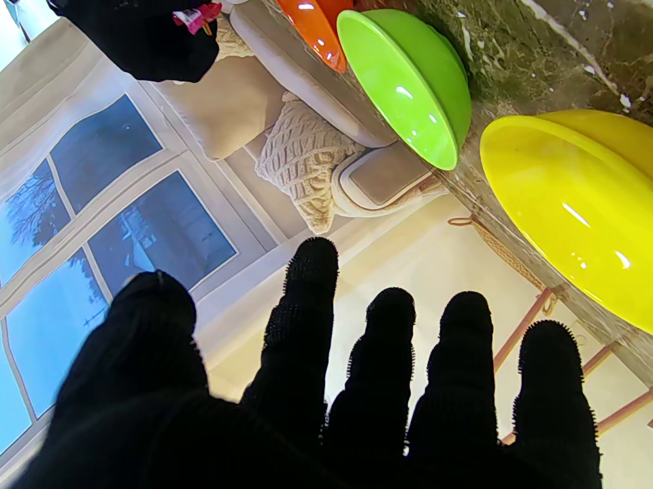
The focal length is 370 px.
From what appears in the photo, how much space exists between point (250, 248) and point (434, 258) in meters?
0.294

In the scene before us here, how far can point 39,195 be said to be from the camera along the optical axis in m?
0.773

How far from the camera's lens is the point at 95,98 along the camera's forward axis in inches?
32.46

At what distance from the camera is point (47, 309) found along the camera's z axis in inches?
26.58

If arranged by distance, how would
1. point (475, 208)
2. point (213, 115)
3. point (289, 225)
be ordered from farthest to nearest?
point (213, 115) > point (289, 225) > point (475, 208)

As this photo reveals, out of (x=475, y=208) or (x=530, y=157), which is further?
(x=475, y=208)

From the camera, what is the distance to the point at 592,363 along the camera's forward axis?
0.504m

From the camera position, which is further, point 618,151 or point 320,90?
point 320,90

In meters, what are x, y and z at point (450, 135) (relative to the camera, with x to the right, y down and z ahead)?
(0.091, -0.079, 0.270)

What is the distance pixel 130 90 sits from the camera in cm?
79.8

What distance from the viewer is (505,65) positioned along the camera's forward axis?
0.771 ft

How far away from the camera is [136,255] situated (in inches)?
25.87

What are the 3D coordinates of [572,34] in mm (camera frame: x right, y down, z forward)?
(118, -101, 174)

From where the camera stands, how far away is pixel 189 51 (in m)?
0.369

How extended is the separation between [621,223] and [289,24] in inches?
25.11

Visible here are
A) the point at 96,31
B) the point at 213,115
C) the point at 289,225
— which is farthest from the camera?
the point at 213,115

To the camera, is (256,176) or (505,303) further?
(256,176)

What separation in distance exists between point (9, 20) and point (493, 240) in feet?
7.617

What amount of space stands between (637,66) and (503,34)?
81 mm

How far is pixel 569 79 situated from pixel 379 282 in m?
0.402

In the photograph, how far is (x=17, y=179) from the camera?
823mm

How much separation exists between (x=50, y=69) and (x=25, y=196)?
0.307m

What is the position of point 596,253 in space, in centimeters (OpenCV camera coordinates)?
(16.8, 0.6, 22.5)
